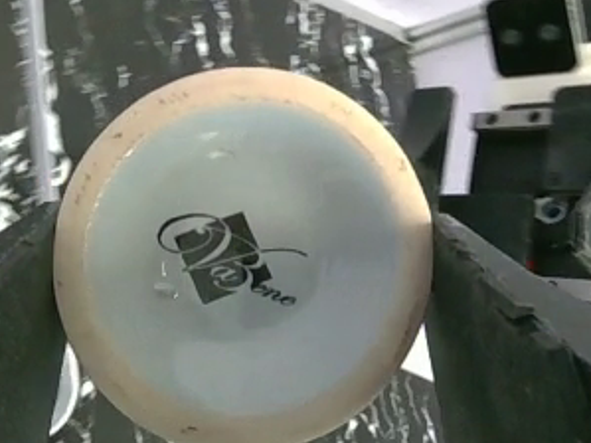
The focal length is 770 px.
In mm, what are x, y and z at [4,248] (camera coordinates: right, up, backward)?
(-44, -4, -115)

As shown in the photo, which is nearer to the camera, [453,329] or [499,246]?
[453,329]

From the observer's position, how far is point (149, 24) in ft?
1.889

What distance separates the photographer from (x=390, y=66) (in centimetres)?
91.3

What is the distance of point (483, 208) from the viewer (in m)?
0.337

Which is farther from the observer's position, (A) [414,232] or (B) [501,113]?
(B) [501,113]

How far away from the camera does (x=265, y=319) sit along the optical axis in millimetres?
138

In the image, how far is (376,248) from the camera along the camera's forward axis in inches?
5.26

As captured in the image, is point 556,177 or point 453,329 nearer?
point 453,329

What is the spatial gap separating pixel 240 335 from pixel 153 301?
0.016 meters

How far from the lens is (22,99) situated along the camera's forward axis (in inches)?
18.50

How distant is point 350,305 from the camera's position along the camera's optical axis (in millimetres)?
136

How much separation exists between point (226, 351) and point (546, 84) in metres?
0.277

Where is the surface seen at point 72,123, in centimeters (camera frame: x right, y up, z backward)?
(-14.8, 6.5, -50.0)

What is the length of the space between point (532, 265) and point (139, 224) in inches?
8.89

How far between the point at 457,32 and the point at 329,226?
0.906 m

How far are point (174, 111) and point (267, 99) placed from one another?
0.050 feet

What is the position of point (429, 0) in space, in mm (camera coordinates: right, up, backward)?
(164, 269, -925)

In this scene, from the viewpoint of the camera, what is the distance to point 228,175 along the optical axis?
13.1 centimetres

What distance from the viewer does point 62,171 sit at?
0.486m

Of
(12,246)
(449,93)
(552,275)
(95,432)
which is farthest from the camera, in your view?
(95,432)

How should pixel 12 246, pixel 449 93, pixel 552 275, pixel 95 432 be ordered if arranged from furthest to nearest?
1. pixel 95 432
2. pixel 449 93
3. pixel 552 275
4. pixel 12 246
